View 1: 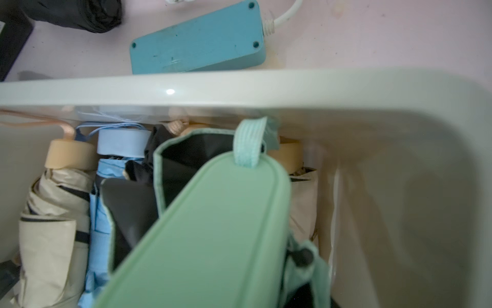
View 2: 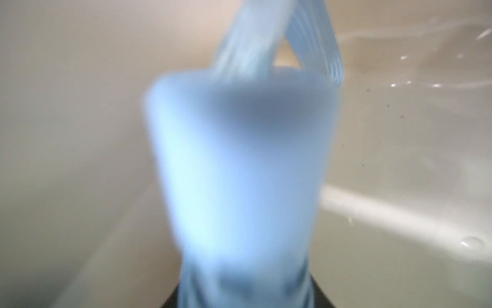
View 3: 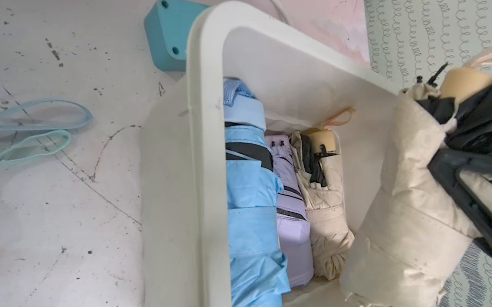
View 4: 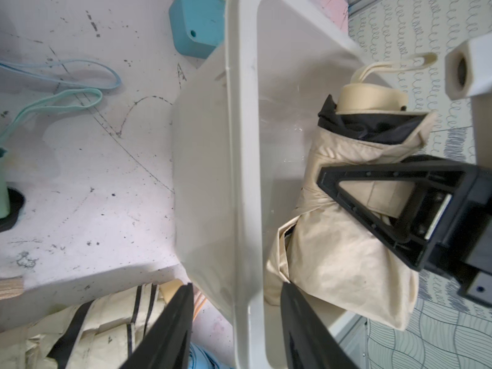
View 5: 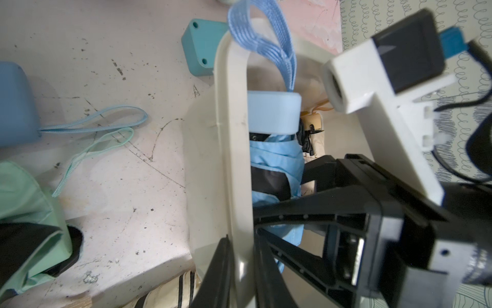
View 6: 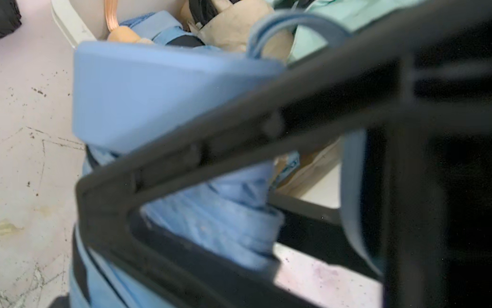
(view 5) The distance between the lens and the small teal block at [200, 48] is 19 cm.
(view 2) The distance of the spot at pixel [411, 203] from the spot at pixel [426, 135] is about 4 cm.
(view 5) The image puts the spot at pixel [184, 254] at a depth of 21 cm.
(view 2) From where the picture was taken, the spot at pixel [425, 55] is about 9 cm away.
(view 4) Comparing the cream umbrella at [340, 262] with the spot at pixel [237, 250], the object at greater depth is the cream umbrella at [340, 262].
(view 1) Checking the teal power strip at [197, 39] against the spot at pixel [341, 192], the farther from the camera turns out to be the teal power strip at [197, 39].
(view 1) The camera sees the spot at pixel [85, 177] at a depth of 15 cm.
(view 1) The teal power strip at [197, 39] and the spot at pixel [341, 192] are 20 cm apart.
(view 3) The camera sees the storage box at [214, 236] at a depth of 12 cm.
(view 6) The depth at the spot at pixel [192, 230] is 7 cm.
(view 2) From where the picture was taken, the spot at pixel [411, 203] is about 10 cm away.
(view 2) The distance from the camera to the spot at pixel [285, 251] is 8 cm.
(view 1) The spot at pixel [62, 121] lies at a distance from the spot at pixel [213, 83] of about 16 cm.
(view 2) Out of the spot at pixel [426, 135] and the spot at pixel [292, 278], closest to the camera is the spot at pixel [292, 278].
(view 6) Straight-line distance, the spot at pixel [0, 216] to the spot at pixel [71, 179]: 7 cm.
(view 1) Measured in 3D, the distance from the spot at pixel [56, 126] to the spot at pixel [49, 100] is 10 cm.
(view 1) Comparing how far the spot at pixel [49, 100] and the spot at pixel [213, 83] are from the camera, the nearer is the spot at pixel [213, 83].
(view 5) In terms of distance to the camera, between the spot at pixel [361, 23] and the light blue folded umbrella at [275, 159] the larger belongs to the spot at pixel [361, 23].
